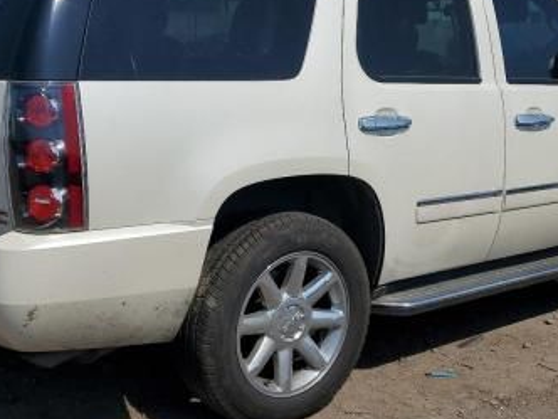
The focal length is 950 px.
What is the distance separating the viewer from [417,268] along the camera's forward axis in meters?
4.14

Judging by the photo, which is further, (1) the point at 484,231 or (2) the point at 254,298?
(1) the point at 484,231

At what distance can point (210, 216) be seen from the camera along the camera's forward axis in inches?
130

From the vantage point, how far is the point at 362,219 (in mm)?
3953

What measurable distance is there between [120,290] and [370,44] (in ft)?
4.80

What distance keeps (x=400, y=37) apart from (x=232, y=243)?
1202mm

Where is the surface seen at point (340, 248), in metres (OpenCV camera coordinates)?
(0.24, 0.15, 3.71)

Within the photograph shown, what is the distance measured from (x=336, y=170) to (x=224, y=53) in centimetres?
64

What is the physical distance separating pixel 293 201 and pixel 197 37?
81 centimetres

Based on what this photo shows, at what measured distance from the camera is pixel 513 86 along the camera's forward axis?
14.4 ft

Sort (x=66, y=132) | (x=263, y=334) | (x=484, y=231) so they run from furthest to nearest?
(x=484, y=231)
(x=263, y=334)
(x=66, y=132)

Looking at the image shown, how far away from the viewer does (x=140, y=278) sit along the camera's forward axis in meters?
3.18

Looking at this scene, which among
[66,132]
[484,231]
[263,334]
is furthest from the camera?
[484,231]

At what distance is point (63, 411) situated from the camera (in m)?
3.90

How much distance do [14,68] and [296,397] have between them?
5.42 feet

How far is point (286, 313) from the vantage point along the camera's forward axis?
364 cm

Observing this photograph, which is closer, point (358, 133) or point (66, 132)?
point (66, 132)

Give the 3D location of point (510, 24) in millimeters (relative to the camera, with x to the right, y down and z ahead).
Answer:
(1105, -884, 4491)

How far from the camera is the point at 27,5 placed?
314 cm

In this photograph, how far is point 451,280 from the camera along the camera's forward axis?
433cm

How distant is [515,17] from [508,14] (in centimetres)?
6

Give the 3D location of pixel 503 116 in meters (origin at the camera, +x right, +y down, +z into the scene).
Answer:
(1.02, -0.42, 4.30)
